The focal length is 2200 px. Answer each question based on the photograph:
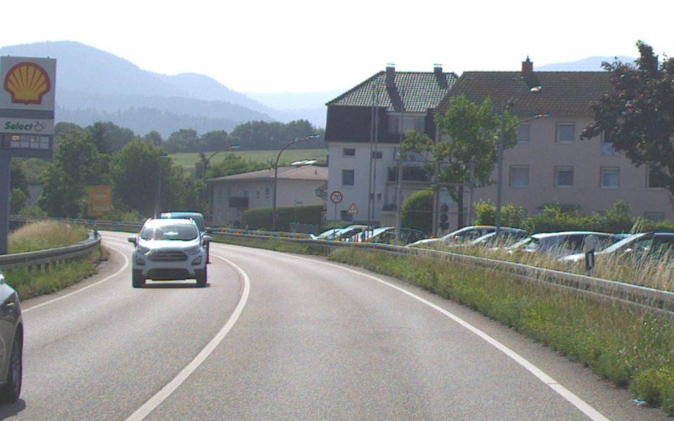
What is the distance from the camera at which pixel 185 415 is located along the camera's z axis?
702 inches

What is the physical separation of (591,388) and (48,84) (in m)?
56.9

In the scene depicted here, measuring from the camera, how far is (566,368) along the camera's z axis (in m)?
23.5

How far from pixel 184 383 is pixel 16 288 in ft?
12.1

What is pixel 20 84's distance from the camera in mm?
75835

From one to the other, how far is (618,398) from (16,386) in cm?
535

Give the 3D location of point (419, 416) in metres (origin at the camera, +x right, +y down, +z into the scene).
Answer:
(0.66, 1.66, 17.72)

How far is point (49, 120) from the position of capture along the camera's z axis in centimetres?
7583

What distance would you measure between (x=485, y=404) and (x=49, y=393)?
12.9 feet

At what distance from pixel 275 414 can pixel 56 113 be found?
58.8 metres

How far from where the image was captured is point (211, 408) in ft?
60.8

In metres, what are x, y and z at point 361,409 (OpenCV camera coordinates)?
(0.20, 1.67, 18.51)

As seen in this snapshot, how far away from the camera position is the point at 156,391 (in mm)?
20251

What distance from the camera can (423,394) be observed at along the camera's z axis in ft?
66.0

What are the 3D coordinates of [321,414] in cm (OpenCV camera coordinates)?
(-13, 166, 1798)

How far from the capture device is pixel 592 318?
26.3 metres

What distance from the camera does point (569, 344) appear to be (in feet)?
86.0
